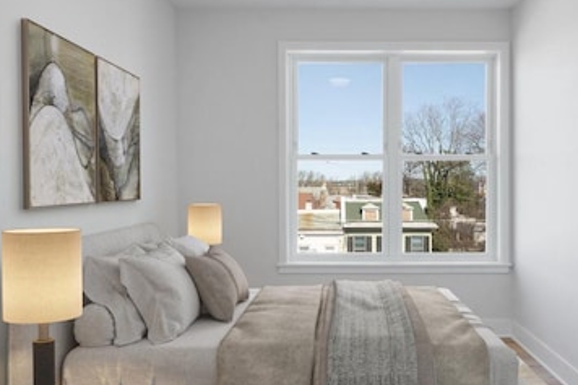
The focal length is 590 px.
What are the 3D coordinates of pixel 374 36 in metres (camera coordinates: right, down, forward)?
(0.71, -1.29, 4.89)

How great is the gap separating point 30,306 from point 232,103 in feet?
10.7

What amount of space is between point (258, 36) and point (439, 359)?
334cm

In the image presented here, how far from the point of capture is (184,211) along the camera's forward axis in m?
5.06

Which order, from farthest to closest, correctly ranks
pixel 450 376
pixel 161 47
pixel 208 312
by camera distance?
1. pixel 161 47
2. pixel 208 312
3. pixel 450 376

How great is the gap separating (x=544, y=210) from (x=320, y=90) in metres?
2.12

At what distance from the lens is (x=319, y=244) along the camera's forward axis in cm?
514

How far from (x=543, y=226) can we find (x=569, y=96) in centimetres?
99

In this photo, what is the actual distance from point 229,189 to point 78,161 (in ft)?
6.51

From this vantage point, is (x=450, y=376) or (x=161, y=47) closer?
(x=450, y=376)

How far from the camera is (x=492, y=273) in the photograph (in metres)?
4.86

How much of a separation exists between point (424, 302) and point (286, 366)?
1.00m

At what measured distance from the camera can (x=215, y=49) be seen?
5008mm

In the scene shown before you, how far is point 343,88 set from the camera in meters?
5.13

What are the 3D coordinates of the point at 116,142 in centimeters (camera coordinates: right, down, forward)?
(-102, -30, 362)

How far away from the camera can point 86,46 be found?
3311mm

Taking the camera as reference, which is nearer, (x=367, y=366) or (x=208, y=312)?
(x=367, y=366)

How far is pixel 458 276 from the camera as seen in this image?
16.0ft

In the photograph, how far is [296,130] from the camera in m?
5.16

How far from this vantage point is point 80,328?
8.75 ft

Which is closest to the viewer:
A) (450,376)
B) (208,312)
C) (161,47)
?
(450,376)

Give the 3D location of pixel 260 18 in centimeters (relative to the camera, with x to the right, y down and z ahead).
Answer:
(-22, -143, 497)

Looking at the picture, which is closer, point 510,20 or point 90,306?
point 90,306
